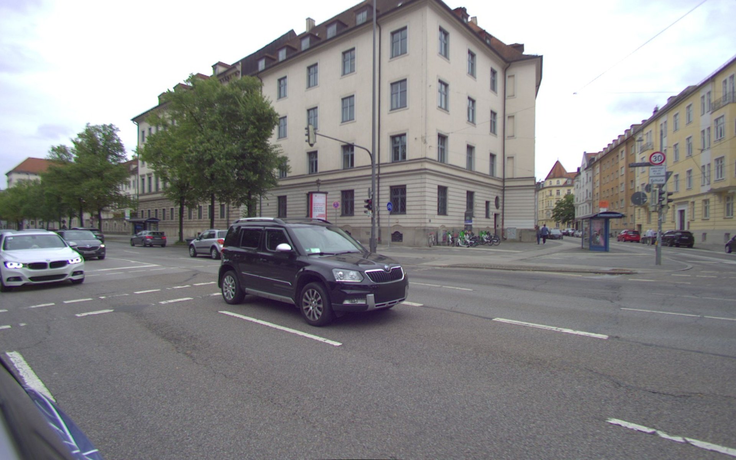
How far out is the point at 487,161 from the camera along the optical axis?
37.2 meters

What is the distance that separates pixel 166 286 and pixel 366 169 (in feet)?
79.5

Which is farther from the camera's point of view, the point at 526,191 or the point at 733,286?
the point at 526,191

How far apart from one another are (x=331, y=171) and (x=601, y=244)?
2218cm

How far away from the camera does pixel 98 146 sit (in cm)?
5177

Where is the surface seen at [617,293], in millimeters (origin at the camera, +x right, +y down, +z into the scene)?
(6060, 1488, 9078)

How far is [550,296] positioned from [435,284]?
109 inches

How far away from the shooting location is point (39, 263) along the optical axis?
1055 centimetres

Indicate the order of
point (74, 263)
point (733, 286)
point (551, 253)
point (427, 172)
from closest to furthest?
point (733, 286), point (74, 263), point (551, 253), point (427, 172)

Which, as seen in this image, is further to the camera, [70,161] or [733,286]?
[70,161]

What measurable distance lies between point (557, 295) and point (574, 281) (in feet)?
10.3

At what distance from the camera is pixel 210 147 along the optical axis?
24.8m

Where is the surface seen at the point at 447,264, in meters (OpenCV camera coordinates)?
(3.71, 1.52, 16.63)

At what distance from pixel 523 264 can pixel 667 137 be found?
1997 inches

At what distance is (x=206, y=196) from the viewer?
32191 millimetres

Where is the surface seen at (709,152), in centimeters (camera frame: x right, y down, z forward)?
(3739, -794, 4119)

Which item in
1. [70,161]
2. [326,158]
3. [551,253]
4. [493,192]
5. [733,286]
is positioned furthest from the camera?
[70,161]

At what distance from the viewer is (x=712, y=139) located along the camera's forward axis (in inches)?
1527

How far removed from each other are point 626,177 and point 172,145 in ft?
238

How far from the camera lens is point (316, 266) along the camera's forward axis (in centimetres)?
622

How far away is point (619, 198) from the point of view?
7088 cm

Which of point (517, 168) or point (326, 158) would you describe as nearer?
point (326, 158)

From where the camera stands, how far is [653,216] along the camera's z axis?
182 ft
